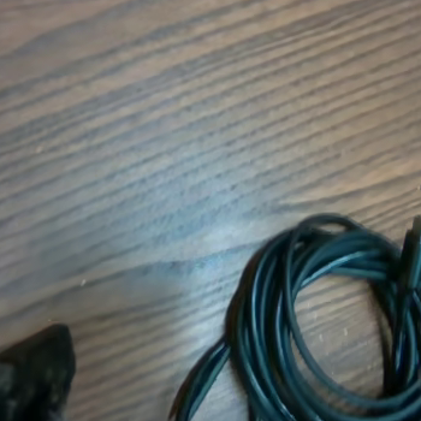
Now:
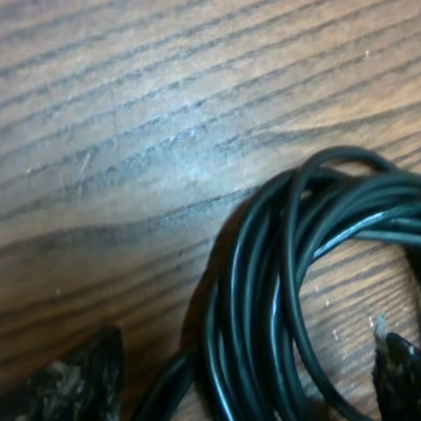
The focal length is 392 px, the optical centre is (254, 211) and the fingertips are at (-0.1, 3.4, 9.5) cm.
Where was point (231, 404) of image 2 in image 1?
[256, 375]
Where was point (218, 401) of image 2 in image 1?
[247, 372]
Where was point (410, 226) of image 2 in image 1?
[367, 265]
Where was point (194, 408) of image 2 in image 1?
[228, 379]
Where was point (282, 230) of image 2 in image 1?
[283, 267]
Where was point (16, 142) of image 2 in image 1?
[127, 211]
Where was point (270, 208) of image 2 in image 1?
[276, 253]
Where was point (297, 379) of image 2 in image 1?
[295, 364]
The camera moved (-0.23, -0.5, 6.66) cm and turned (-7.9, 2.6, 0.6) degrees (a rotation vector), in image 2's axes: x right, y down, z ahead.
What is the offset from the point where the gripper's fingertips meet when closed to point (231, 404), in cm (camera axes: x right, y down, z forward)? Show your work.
Match in image 1: (256, 375)
Lens distortion: small
Without the rotation = (256, 375) rotated by (7.9, -2.6, -0.6) degrees = (240, 315)
Shift in y = 315 - 404 = -89 px
Pixels from centre = 315 - 211 = 104 px
Depth = (focal length · move down - pixels from centre · move ahead) / shift = (392 · (-0.5) - 104 · 6.66) / (-89) = (-196 - 692.64) / (-89) = -888.64 / (-89) = 10.0 cm
Right of the camera = (x - centre x) · depth / focal length = (231 - 254) · 10.0 / 392 = -0.6 cm
Down from the camera = (y - centre y) · depth / focal length = (404 - 211) · 10.0 / 392 = 4.9 cm
Offset = (right, down, depth) - fingertips = (-0.6, 4.9, 10.0) - (-0.1, 3.4, 9.5) = (-0.5, 1.5, 0.5) cm
Would the fingertips close on that exact spot? maybe
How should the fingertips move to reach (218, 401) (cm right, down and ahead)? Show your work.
Match in image 1: (247, 372)
Lens distortion: small
Without the rotation = (247, 372) rotated by (7.9, -2.6, -0.6) degrees = (231, 312)
Shift in y = 312 - 401 = -89 px
Pixels from centre = 312 - 211 = 101 px
Depth = (focal length · move down - pixels from centre · move ahead) / shift = (392 · (-0.5) - 101 · 6.66) / (-89) = (-196 - 672.66) / (-89) = -868.66 / (-89) = 9.8 cm
Right of the camera = (x - centre x) · depth / focal length = (218 - 254) · 9.8 / 392 = -0.9 cm
Down from the camera = (y - centre y) · depth / focal length = (401 - 211) · 9.8 / 392 = 4.8 cm
Offset = (right, down, depth) - fingertips = (-0.9, 4.8, 9.8) - (-0.1, 3.4, 9.5) = (-0.8, 1.4, 0.3) cm
Would the fingertips close on that exact spot? maybe
